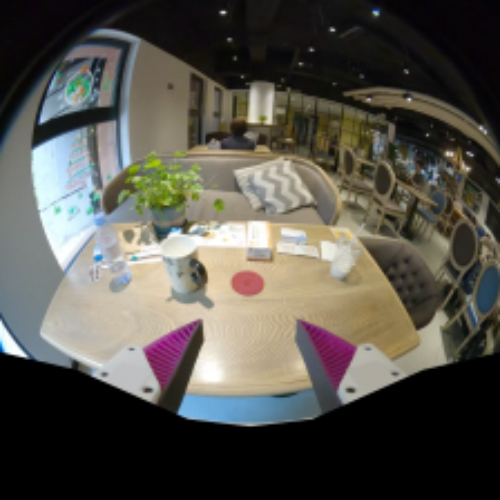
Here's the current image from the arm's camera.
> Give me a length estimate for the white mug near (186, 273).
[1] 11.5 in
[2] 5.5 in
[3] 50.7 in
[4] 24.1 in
[2] 5.5 in
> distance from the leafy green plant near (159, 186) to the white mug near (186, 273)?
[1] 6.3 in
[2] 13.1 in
[2] 13.1 in
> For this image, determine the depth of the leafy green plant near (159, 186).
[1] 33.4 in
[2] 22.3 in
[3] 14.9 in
[2] 22.3 in
